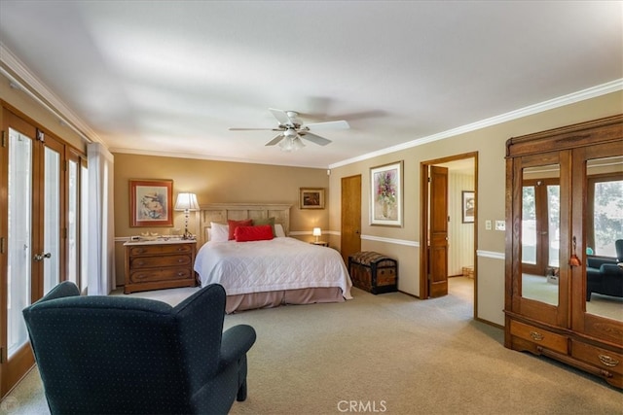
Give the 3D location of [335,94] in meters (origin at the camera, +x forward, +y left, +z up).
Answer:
(2.80, -0.23, 1.08)

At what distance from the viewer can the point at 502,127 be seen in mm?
3436

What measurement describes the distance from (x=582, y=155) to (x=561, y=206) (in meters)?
0.46

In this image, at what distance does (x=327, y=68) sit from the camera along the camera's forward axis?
229 cm

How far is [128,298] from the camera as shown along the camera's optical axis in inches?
46.2

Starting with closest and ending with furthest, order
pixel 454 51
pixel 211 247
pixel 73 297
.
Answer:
pixel 73 297
pixel 454 51
pixel 211 247

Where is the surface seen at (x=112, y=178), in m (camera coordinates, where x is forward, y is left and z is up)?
(4.93, 3.36, 0.49)

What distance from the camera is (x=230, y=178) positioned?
242 inches

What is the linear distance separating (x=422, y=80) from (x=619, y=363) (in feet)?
8.79

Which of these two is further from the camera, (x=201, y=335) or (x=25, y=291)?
(x=25, y=291)

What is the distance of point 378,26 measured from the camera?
1.78 m

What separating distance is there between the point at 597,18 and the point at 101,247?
553cm

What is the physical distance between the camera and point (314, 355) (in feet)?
9.12

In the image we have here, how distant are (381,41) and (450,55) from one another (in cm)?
56

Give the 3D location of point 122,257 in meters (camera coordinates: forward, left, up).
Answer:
(5.24, 3.39, -0.89)

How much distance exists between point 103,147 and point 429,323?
16.5ft

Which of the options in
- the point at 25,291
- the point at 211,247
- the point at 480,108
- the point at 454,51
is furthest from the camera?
the point at 211,247

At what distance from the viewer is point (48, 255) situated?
2.72 m

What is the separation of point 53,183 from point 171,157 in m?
2.68

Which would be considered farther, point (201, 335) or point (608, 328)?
point (608, 328)

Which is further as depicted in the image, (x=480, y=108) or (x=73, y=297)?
(x=480, y=108)

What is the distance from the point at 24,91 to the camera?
2.31 metres

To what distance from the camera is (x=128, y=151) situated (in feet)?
17.3
